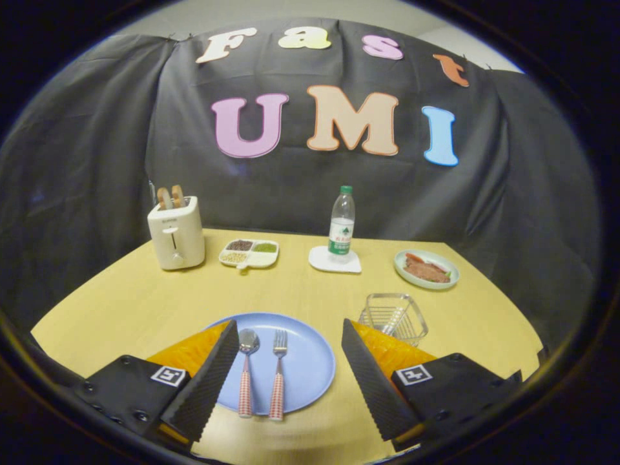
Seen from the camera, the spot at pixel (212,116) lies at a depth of 66.3 cm.
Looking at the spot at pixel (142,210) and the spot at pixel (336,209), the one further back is the spot at pixel (142,210).
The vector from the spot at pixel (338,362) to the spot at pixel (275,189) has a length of 68.9 cm.
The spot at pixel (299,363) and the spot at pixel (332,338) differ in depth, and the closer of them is the spot at pixel (299,363).
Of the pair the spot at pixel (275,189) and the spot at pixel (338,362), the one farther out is the spot at pixel (275,189).
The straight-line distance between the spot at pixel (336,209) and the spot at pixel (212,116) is 66.3 cm.
